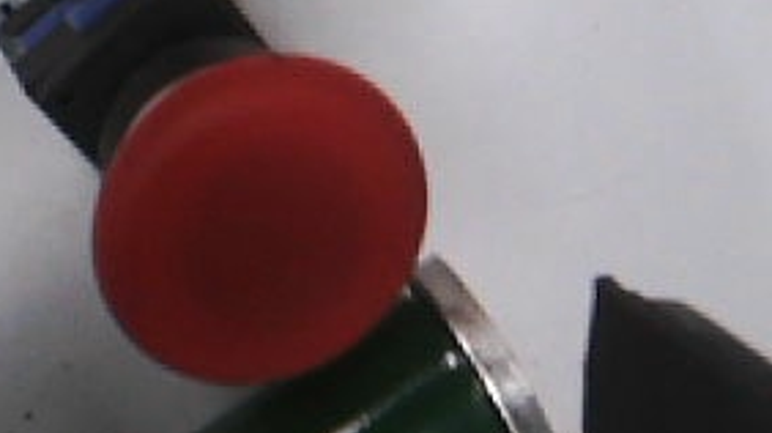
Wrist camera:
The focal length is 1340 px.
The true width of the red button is 3.7 centimeters.
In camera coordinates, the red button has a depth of 14.5 centimeters.
